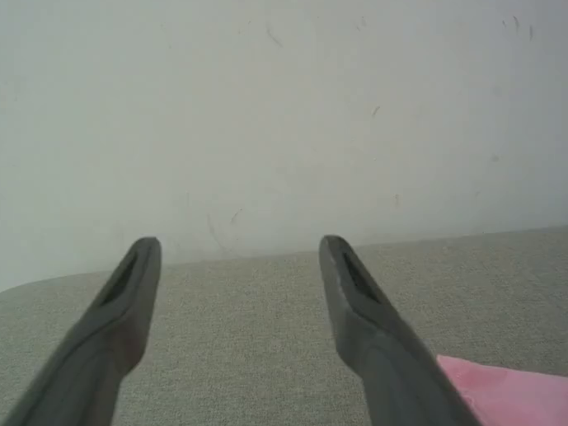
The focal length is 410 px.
Is pixel (390, 386) further away from the camera than pixel (2, 102)? Reply YES or NO. -> NO.
Pixel (542, 116) vs pixel (184, 345): how much deeper into the scene is the first? Report lengths in centimeters. -> Around 17.1 centimeters deeper.
What's the camera depth reading for pixel (304, 161)? Report lengths in centimeters. -> I'd say 52.9 centimeters.
Camera-to-pixel (438, 213) range? Report lengths in centimeters. -> Estimated at 57.1 centimeters.
Estimate, in the real 3D scene, the distance from pixel (438, 213) to pixel (2, 102). Report lengths in centimeters. -> 59.0 centimeters or so.
What depth does the camera see pixel (83, 21) at? Report lengths in centimeters. -> Close to 43.8 centimeters.
